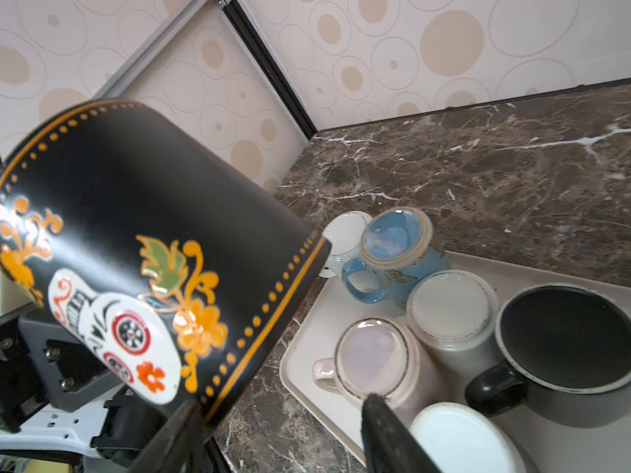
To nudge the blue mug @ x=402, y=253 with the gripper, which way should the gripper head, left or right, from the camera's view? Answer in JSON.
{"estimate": "right"}
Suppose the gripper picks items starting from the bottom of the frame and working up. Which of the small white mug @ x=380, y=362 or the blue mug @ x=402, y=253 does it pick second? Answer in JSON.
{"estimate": "the blue mug"}
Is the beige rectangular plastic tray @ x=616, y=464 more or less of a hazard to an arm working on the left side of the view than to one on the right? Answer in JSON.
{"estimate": "less"}
